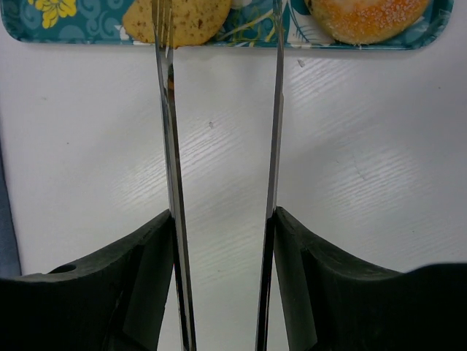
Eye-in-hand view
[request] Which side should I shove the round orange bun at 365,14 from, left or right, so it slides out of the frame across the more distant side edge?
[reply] right
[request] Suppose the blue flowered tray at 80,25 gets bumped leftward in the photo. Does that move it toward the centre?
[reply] no
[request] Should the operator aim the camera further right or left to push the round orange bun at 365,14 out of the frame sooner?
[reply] left
